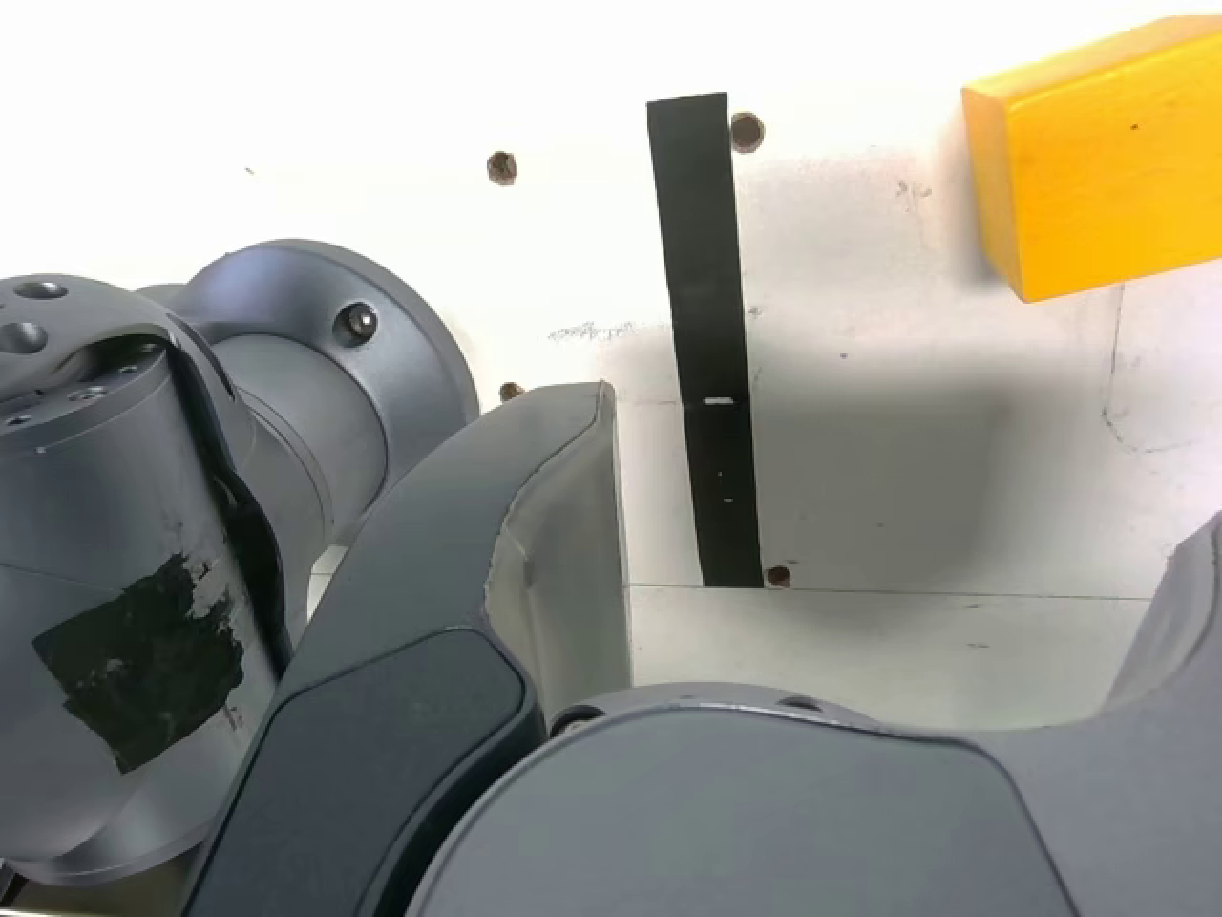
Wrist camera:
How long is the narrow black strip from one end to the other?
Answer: approx. 15 centimetres
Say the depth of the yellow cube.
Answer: approx. 13 centimetres
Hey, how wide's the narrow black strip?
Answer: approx. 2 centimetres
